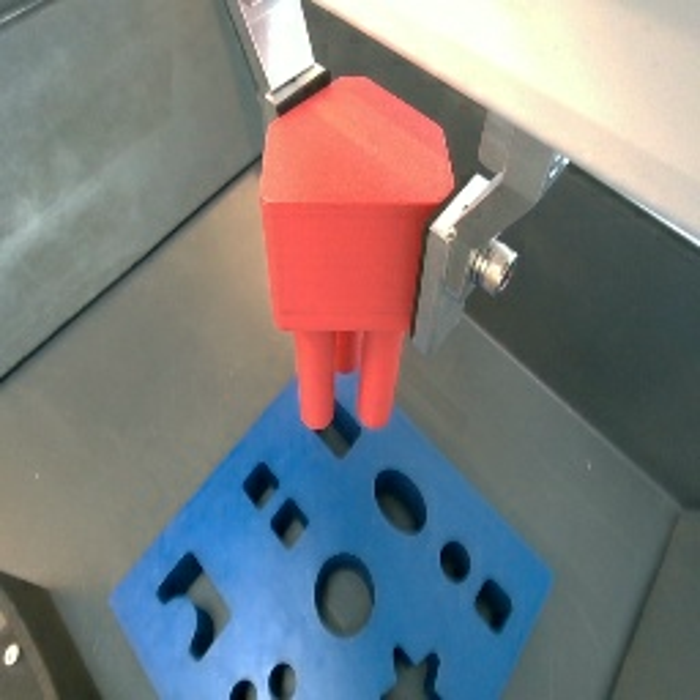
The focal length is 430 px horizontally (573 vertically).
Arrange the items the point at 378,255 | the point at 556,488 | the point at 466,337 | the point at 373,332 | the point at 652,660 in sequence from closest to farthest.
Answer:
the point at 378,255 → the point at 373,332 → the point at 652,660 → the point at 556,488 → the point at 466,337

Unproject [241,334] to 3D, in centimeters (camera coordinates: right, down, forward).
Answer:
(-10.5, -1.2, 44.5)

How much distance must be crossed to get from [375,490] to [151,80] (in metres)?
0.402

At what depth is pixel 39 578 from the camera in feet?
1.150

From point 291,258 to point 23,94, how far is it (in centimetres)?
43.3

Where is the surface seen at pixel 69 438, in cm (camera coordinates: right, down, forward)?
(-25.7, 6.3, 39.9)

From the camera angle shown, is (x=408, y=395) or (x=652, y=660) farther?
(x=408, y=395)

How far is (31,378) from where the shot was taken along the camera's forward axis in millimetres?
424

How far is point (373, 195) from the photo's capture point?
10.9 cm

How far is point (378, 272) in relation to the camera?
12.1 centimetres

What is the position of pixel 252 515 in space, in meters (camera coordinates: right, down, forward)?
(-0.067, 0.094, 0.322)

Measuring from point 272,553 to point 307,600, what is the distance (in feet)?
0.117

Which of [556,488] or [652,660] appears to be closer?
[652,660]

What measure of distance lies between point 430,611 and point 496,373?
0.200m

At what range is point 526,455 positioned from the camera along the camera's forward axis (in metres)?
0.392

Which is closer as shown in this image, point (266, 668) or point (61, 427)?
point (266, 668)

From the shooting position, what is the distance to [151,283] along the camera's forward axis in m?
0.473

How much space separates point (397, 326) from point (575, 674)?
0.312 m

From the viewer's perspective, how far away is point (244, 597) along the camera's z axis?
0.981ft

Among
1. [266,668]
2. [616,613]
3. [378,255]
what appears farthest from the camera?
[616,613]

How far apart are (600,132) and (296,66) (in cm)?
9.3

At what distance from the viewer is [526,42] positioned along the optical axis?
0.068m

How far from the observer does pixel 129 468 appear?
0.387m
